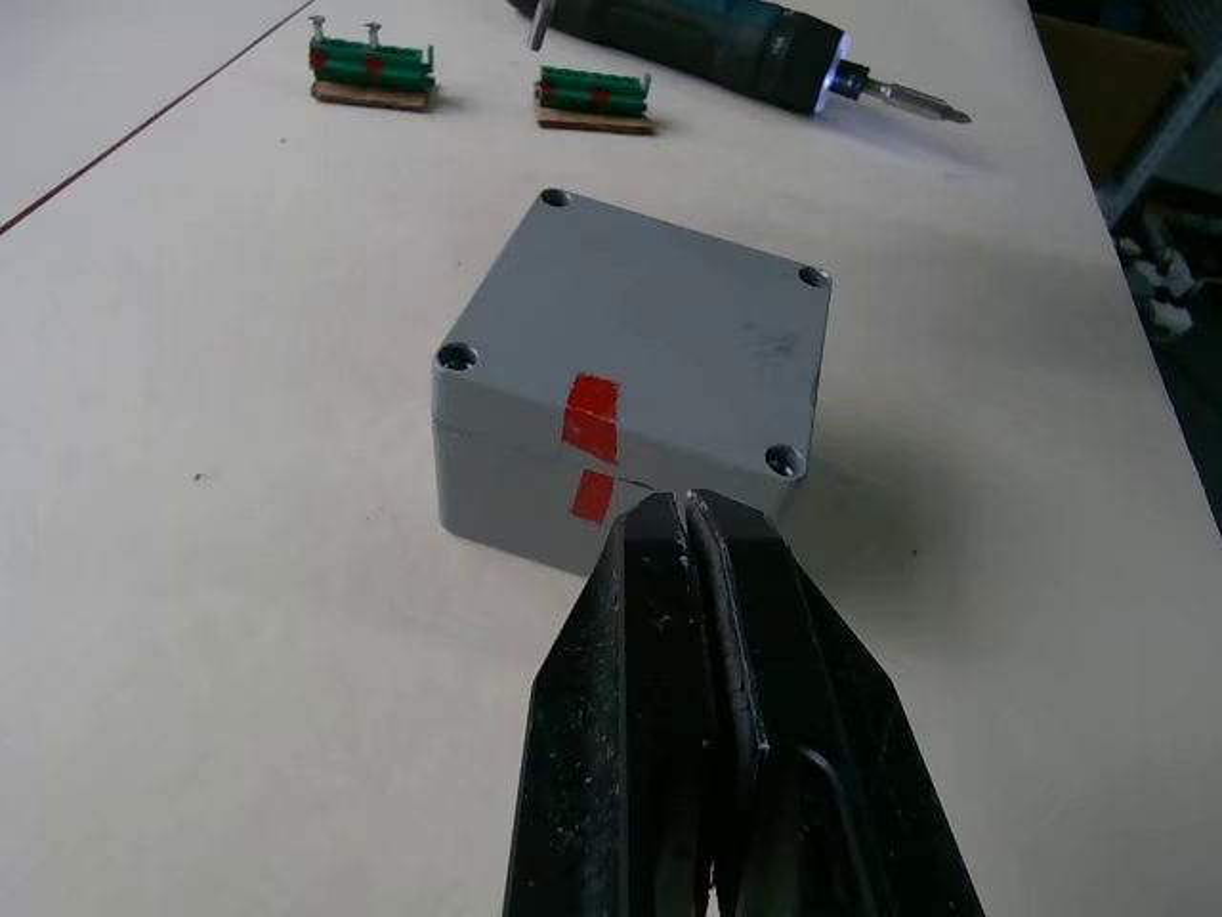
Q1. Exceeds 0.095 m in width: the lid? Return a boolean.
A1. False

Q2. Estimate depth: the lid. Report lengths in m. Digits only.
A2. 0.165

